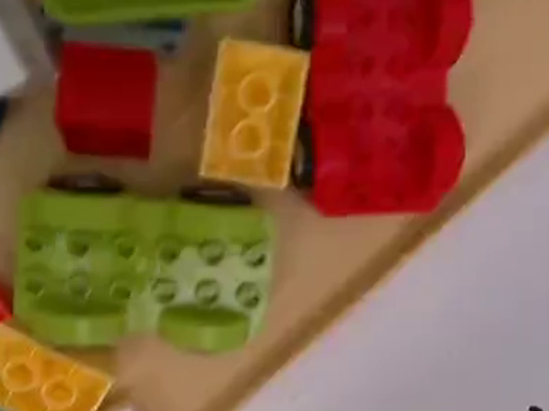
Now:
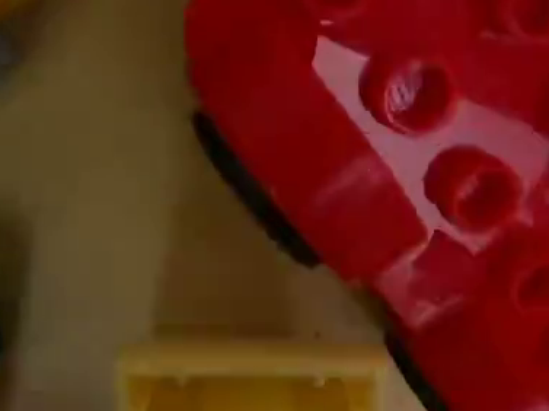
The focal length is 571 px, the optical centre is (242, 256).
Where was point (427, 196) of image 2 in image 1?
[360, 67]
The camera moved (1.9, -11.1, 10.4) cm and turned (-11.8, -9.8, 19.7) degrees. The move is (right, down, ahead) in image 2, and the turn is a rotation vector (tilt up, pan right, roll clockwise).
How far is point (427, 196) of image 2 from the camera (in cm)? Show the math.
Same point in image 1: (360, 67)
Lens distortion: small
Corrected for the turn = (360, 67) rotated by (11.8, 9.8, -19.7) degrees = (378, -138)
Shift in y = -138 - 196 = -334 px
Pixels from centre = -138 - 256 = -394 px
Depth = (focal length * move down - pixels from centre * move ahead) / shift = (571 * (-11.1) - (-394) * 10.4) / (-334) = (-6338.1 - (-4097.6)) / (-334) = -2240.5 / (-334) = 6.7 cm
